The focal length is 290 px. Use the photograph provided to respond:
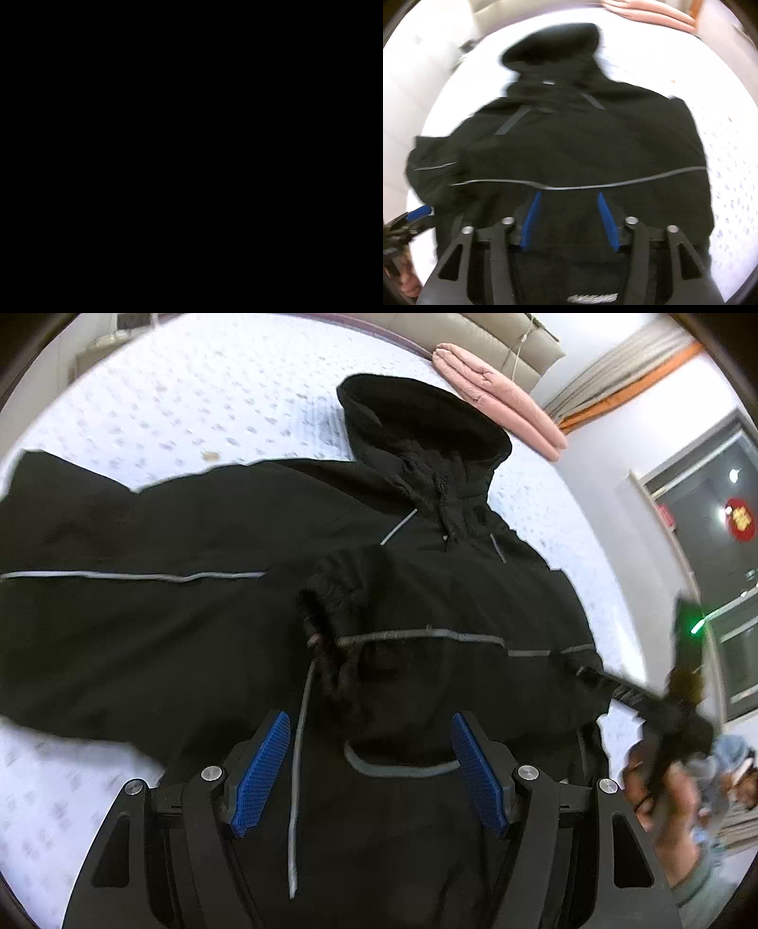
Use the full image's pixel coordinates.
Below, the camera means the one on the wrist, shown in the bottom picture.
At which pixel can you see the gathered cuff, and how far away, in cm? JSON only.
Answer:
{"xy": [331, 616], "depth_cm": 15.5}

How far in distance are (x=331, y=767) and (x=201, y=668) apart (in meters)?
0.100

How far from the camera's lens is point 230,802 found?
63mm

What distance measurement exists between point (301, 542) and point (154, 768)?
7.55 inches

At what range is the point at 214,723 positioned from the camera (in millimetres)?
139

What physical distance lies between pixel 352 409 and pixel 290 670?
338 mm

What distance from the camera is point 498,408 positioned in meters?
0.778

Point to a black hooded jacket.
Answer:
[426,597]

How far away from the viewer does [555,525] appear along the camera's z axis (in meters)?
0.621

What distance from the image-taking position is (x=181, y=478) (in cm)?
18.7

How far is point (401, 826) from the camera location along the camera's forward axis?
0.161m

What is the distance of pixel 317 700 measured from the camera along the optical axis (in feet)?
0.601

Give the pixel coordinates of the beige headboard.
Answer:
[473, 332]

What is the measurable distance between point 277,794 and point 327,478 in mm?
266

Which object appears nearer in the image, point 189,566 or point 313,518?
point 189,566

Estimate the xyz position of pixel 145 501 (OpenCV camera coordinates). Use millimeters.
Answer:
(-187, -110, 166)

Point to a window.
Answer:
(711, 525)

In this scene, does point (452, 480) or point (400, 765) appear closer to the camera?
point (400, 765)

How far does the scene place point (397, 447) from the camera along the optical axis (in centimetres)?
30.9

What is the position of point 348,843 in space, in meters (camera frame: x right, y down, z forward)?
(-0.015, 0.125, 0.143)

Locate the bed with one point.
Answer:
(189, 398)

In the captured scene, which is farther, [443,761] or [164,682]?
[443,761]
